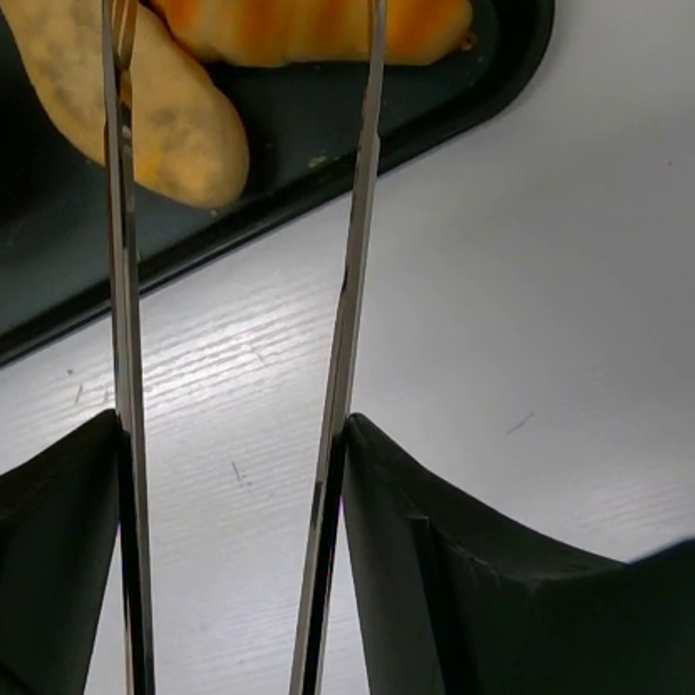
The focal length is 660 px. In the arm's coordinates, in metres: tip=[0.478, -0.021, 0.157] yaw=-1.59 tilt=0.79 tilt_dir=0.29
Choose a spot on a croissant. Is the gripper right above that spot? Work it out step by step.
Croissant: at (245, 4)
Going straight down, the gripper lands at: (339, 348)
Offset right in the picture ≈ -0.027 m
Offset up in the picture ≈ 0.125 m
Picture right, in the arm's axes = (cos(yaw), sin(yaw)) = (cos(-1.59), sin(-1.59)) = (-0.019, -1.000)
Picture up, in the arm's axes = (-sin(yaw), cos(yaw)) = (1.000, -0.019)
Move = offset right × picture right + offset up × picture up = -0.027 × (-0.019, -1.000) + 0.125 × (1.000, -0.019) = (0.126, 0.025) m
Target = tip + move = (0.478, -0.021) + (0.126, 0.025) = (0.604, 0.004) m
Distance to move = √(0.126² + 0.025²) = 0.128 m
Lined up (within 0.02 m)? 0.128 ≥ 0.02, so no
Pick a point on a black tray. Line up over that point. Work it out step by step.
Black tray: at (25, 280)
Going straight down, the gripper lands at: (339, 348)
Offset right in the picture ≈ -0.150 m
Offset up in the picture ≈ 0.027 m
Picture right, in the arm's axes = (cos(yaw), sin(yaw)) = (cos(-1.59), sin(-1.59)) = (-0.019, -1.000)
Picture up, in the arm's axes = (-sin(yaw), cos(yaw)) = (1.000, -0.019)
Move = offset right × picture right + offset up × picture up = -0.150 × (-0.019, -1.000) + 0.027 × (1.000, -0.019) = (0.030, 0.149) m
Target = tip + move = (0.478, -0.021) + (0.030, 0.149) = (0.508, 0.128) m
Distance to move = √(0.030² + 0.149²) = 0.152 m
Lined up already (within 0.02 m)? 0.152 ≥ 0.02, so no
